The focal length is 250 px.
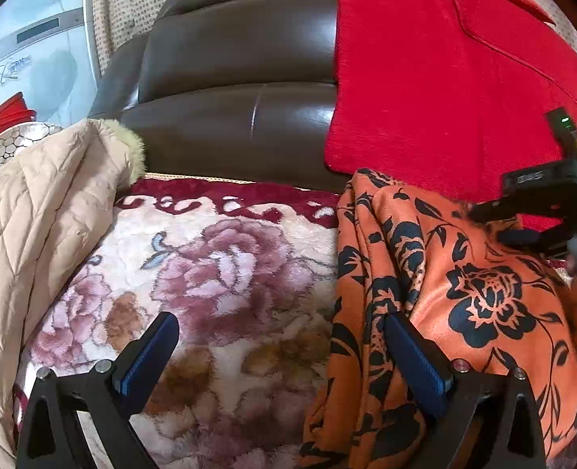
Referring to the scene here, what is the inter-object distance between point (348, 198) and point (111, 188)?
0.32 m

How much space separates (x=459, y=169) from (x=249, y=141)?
0.987ft

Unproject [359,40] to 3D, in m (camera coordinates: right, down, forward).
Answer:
(0.110, -0.292, 0.270)

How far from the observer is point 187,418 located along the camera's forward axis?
0.11 m

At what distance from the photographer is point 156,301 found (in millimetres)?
174

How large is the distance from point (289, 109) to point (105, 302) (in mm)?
322

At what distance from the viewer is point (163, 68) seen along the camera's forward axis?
0.39 meters

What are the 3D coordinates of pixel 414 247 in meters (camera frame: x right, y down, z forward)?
(0.069, 0.007, 0.121)

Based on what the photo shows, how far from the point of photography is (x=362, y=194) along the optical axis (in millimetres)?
184

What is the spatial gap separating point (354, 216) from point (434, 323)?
0.10 metres

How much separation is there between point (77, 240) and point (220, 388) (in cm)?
22.7

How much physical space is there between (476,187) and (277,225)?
287 mm

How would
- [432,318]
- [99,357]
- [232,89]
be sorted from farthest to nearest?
1. [232,89]
2. [99,357]
3. [432,318]

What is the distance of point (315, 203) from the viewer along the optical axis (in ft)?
0.87

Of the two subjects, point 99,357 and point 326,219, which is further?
point 326,219

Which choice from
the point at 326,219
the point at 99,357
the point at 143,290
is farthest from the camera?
the point at 326,219

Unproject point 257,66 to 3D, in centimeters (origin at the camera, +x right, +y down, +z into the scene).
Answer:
(-5.0, -28.5, 34.2)

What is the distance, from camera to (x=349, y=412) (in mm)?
80

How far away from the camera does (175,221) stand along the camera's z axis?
0.26m

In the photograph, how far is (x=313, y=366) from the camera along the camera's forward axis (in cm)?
13.2

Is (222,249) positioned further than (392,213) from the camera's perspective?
Yes

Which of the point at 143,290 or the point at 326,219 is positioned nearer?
the point at 143,290

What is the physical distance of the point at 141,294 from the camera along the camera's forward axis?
0.593 ft
